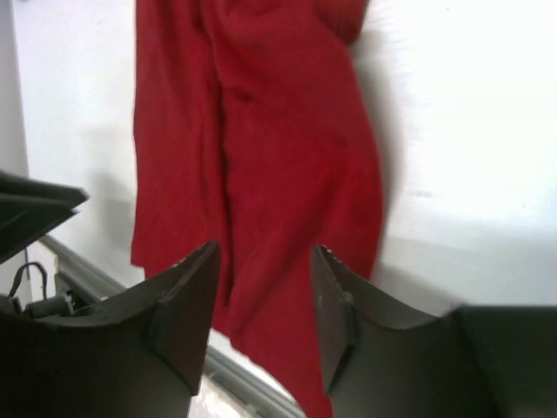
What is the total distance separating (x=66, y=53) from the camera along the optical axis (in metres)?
0.438

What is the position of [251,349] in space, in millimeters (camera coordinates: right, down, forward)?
(-20, 101, 254)

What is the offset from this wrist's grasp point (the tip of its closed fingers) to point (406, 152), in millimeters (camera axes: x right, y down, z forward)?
(67, -45, 11)

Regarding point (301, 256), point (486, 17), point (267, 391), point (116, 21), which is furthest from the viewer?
point (116, 21)

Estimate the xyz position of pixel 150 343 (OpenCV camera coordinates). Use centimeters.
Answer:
(-2.7, 2.7, 7.1)

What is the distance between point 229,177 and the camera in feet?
0.805

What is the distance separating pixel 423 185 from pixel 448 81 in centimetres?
4.5

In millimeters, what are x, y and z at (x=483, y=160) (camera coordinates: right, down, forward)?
(84, -22, 139)

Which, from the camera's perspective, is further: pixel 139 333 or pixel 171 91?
pixel 171 91

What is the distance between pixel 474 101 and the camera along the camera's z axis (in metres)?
0.139

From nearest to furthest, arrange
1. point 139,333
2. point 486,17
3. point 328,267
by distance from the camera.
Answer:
point 139,333
point 328,267
point 486,17

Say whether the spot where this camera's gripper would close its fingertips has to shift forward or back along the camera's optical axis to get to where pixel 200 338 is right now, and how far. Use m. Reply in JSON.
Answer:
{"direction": "back", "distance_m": 0.033}

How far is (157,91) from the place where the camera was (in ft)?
0.955

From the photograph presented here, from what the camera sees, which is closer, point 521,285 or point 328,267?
point 328,267

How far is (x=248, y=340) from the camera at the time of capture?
25.6cm

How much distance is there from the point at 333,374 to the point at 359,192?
10.2 centimetres

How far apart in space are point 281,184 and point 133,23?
23.2 cm

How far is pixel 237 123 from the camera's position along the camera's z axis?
0.232 meters

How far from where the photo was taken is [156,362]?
0.244ft

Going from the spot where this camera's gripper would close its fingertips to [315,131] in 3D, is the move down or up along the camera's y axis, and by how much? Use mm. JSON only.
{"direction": "up", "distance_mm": 62}

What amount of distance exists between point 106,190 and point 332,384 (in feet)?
1.282

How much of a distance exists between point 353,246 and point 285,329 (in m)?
0.083

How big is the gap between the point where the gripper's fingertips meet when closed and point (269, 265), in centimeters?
7.3

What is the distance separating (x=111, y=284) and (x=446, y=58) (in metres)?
0.438

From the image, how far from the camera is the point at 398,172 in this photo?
164 mm

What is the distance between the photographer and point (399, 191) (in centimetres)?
16.5
